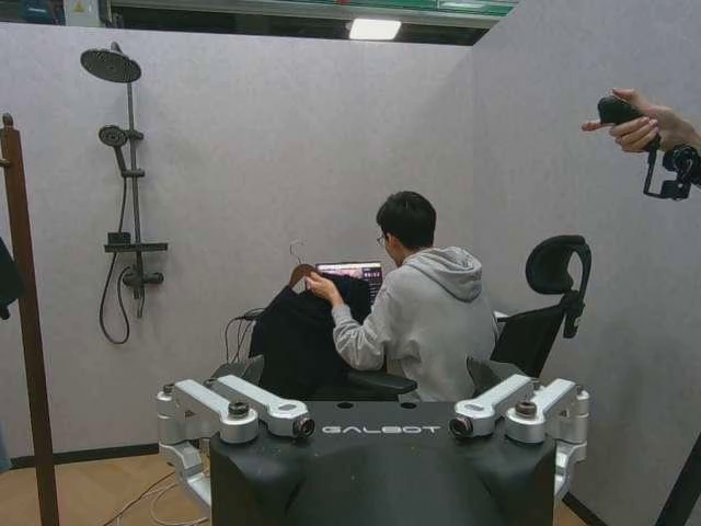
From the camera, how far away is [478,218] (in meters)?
2.366

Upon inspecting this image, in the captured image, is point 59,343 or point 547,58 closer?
point 547,58

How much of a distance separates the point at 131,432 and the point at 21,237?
1.302 m

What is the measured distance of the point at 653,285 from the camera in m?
1.301

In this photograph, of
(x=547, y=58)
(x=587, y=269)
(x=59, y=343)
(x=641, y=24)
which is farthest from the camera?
(x=59, y=343)

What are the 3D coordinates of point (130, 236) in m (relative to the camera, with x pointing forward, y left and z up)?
(2.123, 1.072, 0.149)

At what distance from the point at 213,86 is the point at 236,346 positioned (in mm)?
1336

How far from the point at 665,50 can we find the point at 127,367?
251.6cm

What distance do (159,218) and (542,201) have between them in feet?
5.902

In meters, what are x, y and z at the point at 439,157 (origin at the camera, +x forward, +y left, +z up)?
(2.363, -0.514, 0.600)

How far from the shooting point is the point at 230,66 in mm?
2145

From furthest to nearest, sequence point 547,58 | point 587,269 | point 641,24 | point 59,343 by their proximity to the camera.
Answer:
point 59,343 > point 547,58 > point 641,24 > point 587,269

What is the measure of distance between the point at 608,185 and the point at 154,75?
2.049 m

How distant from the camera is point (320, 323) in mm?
1432

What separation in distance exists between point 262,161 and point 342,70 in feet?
2.089

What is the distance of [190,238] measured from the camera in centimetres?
217.8

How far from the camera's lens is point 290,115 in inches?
87.16

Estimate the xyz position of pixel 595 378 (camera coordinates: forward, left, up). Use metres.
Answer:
(1.545, -0.901, -0.408)

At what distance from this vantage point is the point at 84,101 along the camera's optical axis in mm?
2046

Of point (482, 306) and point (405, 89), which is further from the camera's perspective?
point (405, 89)

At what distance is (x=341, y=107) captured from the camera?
2253 millimetres

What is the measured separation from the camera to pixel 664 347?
50.17 inches

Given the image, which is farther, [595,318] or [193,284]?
[193,284]
